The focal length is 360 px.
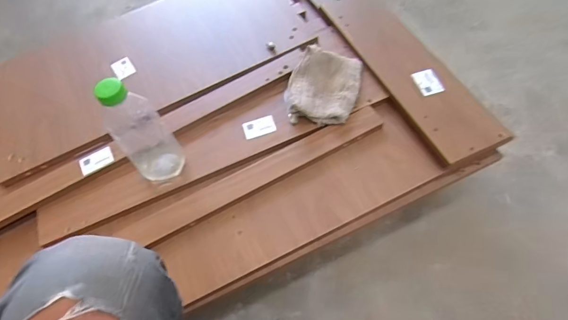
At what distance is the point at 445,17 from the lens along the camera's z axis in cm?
105.7

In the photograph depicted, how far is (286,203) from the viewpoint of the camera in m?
0.630

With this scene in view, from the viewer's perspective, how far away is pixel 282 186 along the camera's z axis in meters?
0.647

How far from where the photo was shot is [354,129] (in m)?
0.668

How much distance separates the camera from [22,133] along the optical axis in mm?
731

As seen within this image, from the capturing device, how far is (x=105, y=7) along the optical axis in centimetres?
124.1

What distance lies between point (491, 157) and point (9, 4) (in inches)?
61.24

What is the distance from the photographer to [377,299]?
0.663 m

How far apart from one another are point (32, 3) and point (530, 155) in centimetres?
158.3

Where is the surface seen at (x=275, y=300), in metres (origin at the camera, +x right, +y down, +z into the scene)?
(-0.016, 0.272, 0.691)

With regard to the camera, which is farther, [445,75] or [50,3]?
[50,3]

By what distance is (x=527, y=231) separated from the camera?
69.1cm

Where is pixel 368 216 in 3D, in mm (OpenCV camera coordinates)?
(145, 95, 606)

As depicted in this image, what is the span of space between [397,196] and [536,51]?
709mm

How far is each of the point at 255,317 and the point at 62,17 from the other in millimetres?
1185

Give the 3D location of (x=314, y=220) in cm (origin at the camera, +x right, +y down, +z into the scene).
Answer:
(5.1, 10.3, 60.6)

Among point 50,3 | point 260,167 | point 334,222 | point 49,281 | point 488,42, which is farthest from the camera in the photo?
point 50,3

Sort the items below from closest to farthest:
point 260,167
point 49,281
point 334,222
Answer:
point 49,281, point 334,222, point 260,167

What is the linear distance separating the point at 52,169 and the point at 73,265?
48.6 centimetres

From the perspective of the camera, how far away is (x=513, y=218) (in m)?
0.704

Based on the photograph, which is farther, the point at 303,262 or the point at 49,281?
the point at 303,262

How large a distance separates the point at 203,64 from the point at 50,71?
0.377 metres
